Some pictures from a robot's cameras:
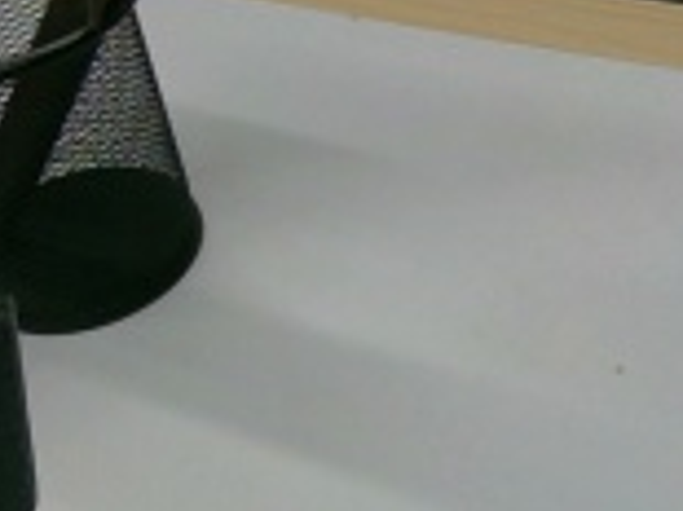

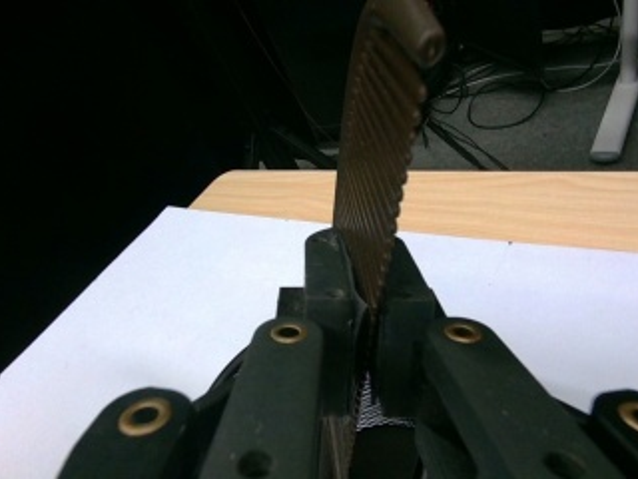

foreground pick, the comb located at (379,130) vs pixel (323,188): comb located at (379,130)
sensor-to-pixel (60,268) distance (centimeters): 104
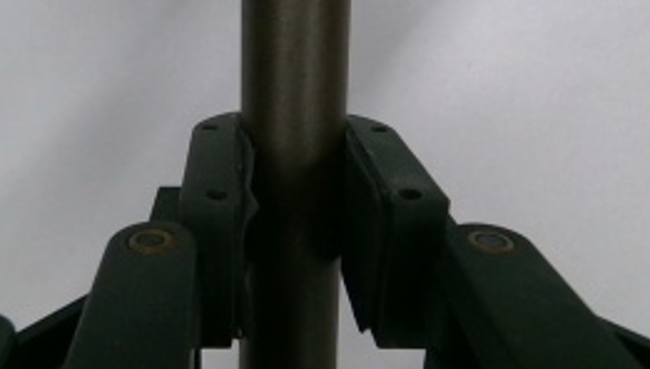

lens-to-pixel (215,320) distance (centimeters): 7
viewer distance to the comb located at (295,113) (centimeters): 8
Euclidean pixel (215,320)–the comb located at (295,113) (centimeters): 3
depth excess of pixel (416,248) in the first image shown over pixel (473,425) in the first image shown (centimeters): 6
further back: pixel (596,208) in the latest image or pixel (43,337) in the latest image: pixel (596,208) in the latest image
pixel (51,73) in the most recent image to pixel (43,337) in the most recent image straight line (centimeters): 10
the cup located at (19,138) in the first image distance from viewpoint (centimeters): 27
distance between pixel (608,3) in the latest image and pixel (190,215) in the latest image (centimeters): 15
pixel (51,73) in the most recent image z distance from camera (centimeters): 15
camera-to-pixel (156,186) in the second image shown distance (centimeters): 125
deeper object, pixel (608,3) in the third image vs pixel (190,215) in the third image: pixel (608,3) in the third image
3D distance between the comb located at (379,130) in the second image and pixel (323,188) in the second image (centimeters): 39
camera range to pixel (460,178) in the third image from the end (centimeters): 35
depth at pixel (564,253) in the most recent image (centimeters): 18
